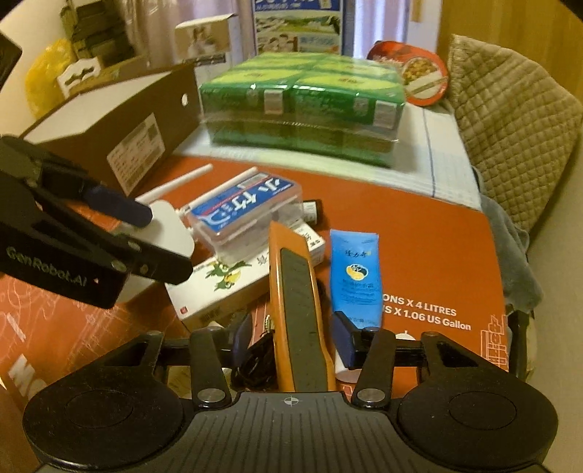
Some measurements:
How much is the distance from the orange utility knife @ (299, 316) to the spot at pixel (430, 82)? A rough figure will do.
about 54cm
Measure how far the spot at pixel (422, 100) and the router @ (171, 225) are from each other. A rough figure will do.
about 53cm
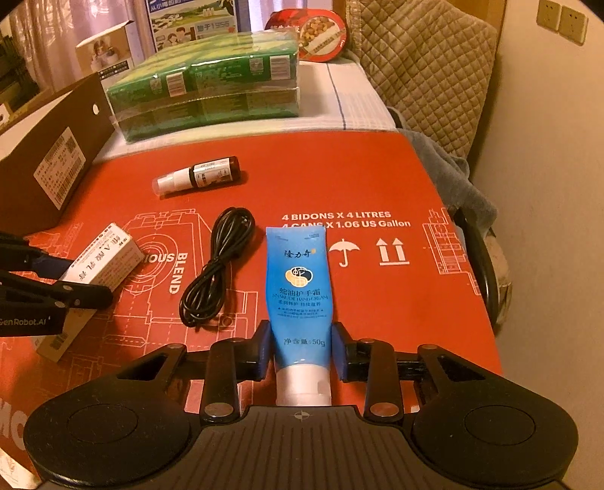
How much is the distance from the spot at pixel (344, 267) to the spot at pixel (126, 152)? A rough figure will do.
about 35cm
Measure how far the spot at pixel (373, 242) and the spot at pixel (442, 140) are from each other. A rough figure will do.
about 68cm
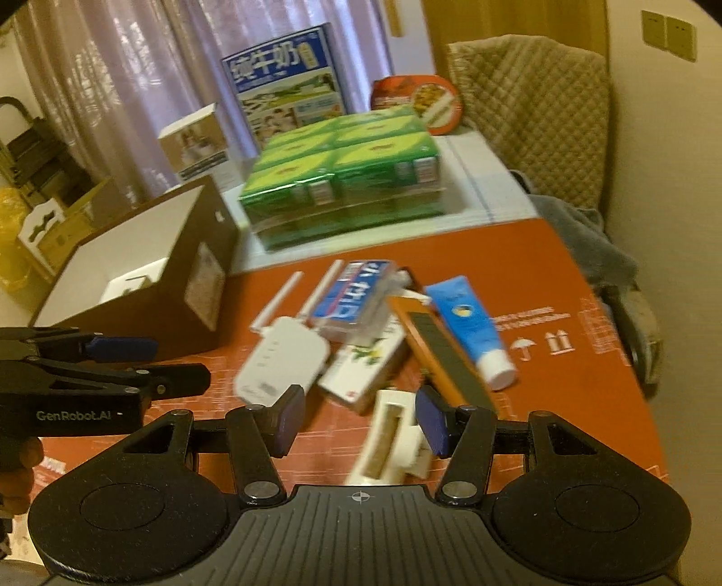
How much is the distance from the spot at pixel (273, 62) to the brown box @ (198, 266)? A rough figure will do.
about 46cm
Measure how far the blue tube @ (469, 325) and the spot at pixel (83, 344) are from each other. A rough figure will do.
about 31cm
